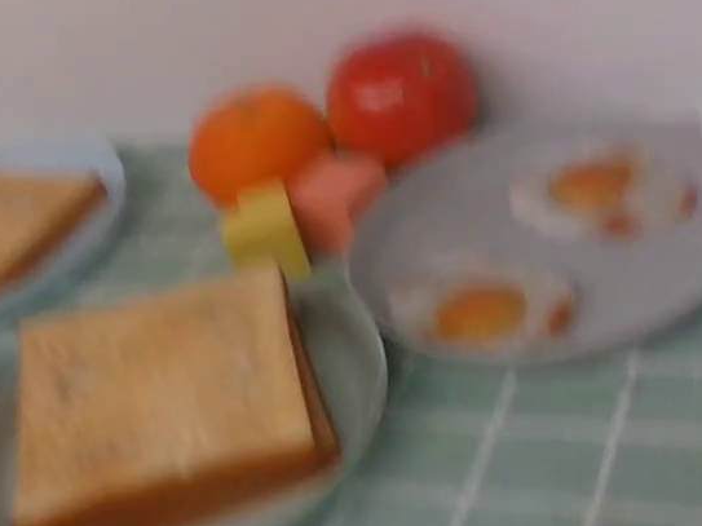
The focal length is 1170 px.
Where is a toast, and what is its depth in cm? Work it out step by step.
Location: (172, 418)
Opposite edges: (18, 443), (303, 378)
Apparent span = sqrt((303 - 18)^2 + (443 - 378)^2) = 292 px
Real span: about 11.3 cm
Depth = focal length * real span / apparent span = 1170 * 11.3 / 292 = 45.3 cm
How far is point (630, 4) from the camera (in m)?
0.569
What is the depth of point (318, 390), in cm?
49.4
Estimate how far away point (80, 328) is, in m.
0.495
